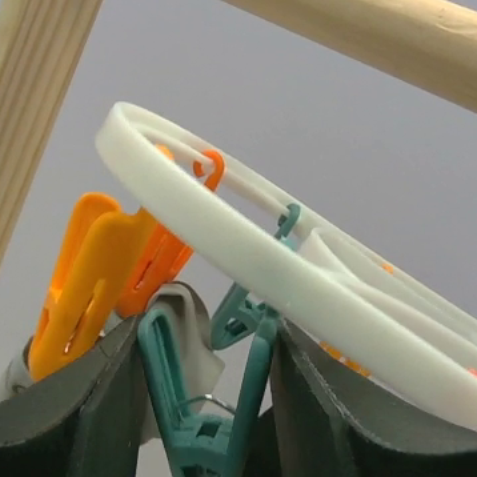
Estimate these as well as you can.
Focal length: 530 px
From the gripper, is the orange clip @ (89, 279) toward the right or left edge of the image?
Answer: left
right or left: where does the teal clip @ (225, 332) have to go to get to the orange clip @ (89, 279)?
Answer: left
